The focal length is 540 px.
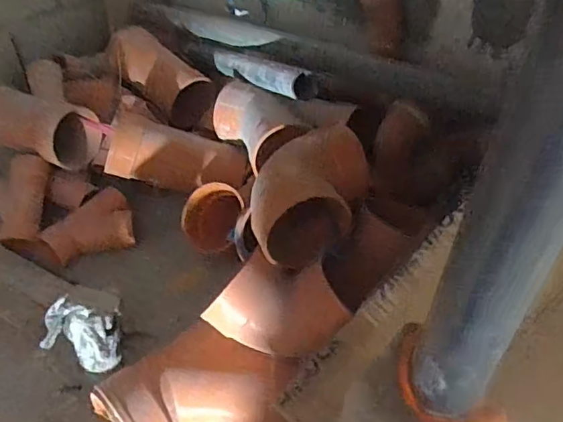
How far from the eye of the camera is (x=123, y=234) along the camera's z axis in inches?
36.77

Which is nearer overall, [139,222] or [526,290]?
[526,290]

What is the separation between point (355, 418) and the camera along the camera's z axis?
356 mm

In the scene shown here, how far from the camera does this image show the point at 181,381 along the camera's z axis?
0.66m

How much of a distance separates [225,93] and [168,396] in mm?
524

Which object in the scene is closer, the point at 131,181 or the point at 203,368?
the point at 203,368

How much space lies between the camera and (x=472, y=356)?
0.30m

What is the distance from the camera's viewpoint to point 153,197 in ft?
3.18

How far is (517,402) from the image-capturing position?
1.877ft

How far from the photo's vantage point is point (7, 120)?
39.38 inches

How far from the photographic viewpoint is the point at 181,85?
3.477ft

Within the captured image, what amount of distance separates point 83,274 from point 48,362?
0.544 feet

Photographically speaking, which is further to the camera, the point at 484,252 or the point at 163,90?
the point at 163,90

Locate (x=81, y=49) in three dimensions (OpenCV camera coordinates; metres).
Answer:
(-0.484, -0.391, 1.302)

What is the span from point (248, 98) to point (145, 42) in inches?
11.75

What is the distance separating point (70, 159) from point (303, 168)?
0.52m

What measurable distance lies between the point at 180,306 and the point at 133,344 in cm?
12.0

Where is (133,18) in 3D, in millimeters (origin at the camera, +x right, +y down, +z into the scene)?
(-370, -480, 1343)

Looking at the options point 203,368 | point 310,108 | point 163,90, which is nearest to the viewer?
point 203,368

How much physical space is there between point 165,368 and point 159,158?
0.40 m

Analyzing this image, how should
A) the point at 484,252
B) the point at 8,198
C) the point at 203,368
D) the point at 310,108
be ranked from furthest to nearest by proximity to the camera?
1. the point at 8,198
2. the point at 310,108
3. the point at 203,368
4. the point at 484,252

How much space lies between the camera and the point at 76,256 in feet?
2.95

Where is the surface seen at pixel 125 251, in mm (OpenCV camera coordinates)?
(-268, 70, 927)
